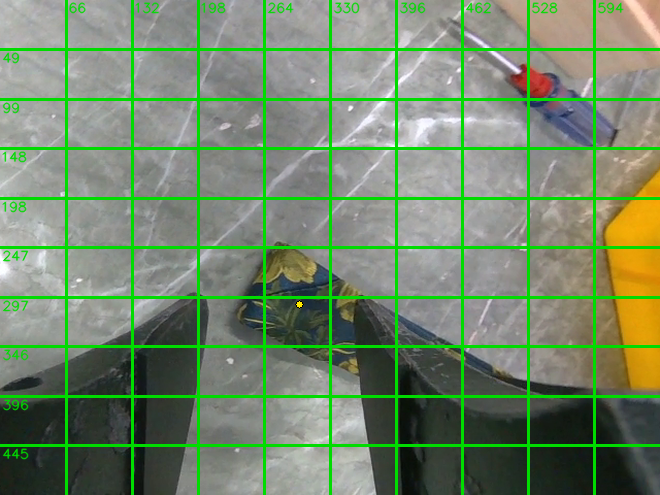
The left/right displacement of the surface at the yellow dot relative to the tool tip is 0.007 m to the right.
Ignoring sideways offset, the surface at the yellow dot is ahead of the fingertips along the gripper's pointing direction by 0.020 m.
